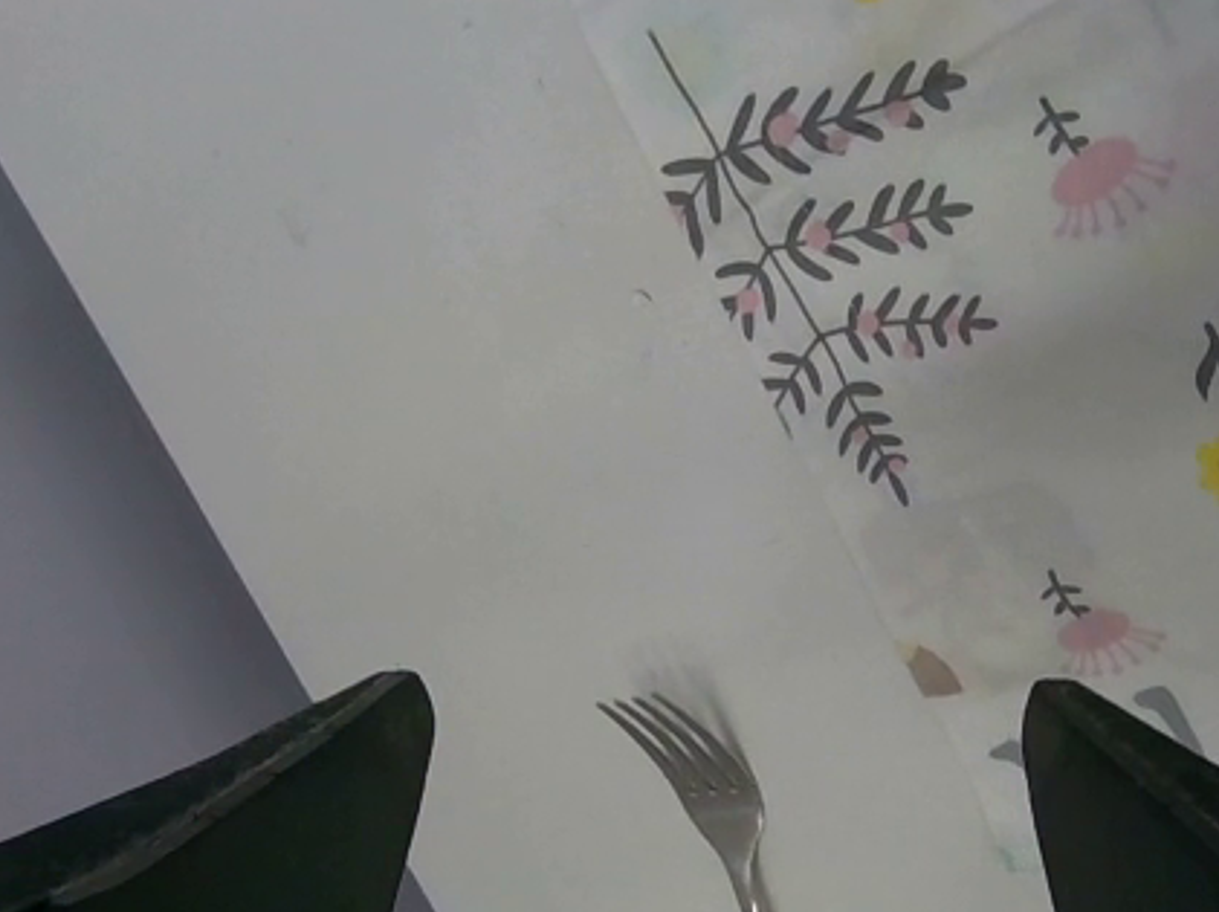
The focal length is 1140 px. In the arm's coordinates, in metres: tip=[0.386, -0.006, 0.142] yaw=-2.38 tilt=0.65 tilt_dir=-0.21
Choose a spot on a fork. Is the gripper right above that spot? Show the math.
Fork: pixel (705, 765)
Spot straight below the gripper: (960, 462)
Error right in the picture ≈ -0.070 m
Error up in the picture ≈ -0.099 m
Picture right, in the arm's axes = (cos(yaw), sin(yaw)) = (cos(-2.38), sin(-2.38)) = (-0.724, -0.690)
Picture up, in the arm's axes = (-sin(yaw), cos(yaw)) = (0.690, -0.724)
Move = error right × picture right + error up × picture up = -0.070 × (-0.724, -0.690) + (-0.099) × (0.690, -0.724) = (-0.018, 0.120) m
Goal = tip + move = (0.386, -0.006) + (-0.018, 0.120) = (0.368, 0.114) m
Distance to move = √((-0.018)² + 0.120²) = 0.121 m
Lined up (within 0.02 m)? 0.121 ≥ 0.02, so no
